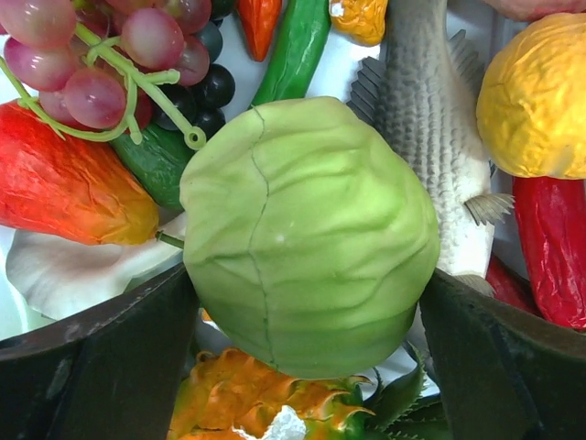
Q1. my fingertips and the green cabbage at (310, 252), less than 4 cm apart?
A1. No

